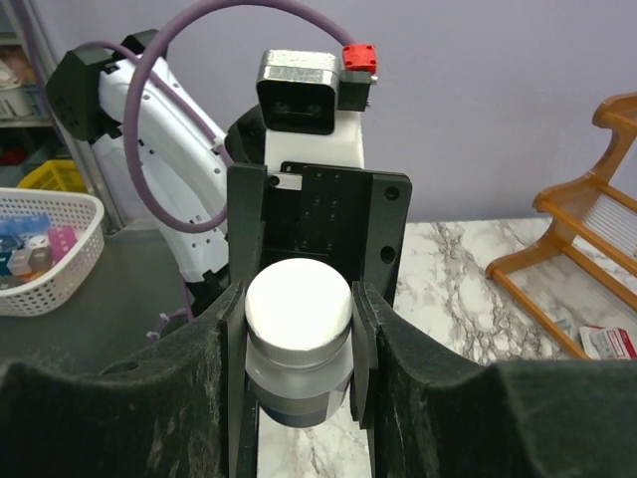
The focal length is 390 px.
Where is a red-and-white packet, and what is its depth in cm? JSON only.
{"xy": [602, 343], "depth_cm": 54.7}
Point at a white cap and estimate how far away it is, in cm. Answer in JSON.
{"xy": [300, 298], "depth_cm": 13.8}
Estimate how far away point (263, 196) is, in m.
0.211
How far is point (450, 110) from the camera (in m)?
0.686
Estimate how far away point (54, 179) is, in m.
2.057
